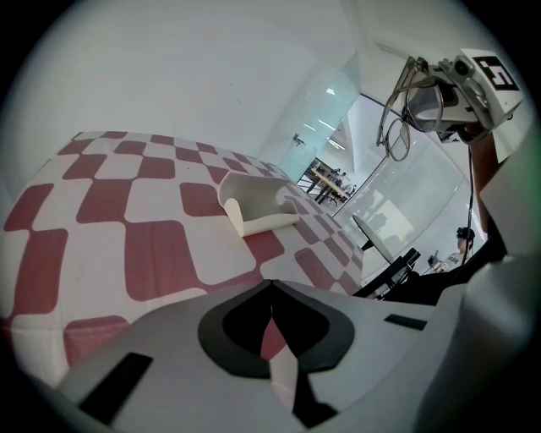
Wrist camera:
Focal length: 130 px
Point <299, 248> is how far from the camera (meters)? ~0.230 meters
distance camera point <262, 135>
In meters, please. ~1.142 meters
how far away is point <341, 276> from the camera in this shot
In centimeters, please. ~23.1 centimeters
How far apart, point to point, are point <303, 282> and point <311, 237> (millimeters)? ~137 millimeters
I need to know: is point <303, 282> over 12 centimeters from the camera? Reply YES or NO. YES
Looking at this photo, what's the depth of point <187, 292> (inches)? ~3.6 inches
